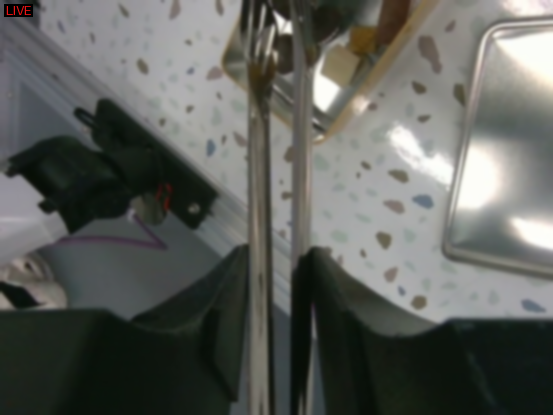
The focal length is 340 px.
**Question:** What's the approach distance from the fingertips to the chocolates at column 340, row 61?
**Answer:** Approx. 18.5cm.

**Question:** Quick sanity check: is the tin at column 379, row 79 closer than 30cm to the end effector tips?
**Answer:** Yes.

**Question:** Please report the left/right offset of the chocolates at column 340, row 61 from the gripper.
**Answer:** Right by 4.7cm.

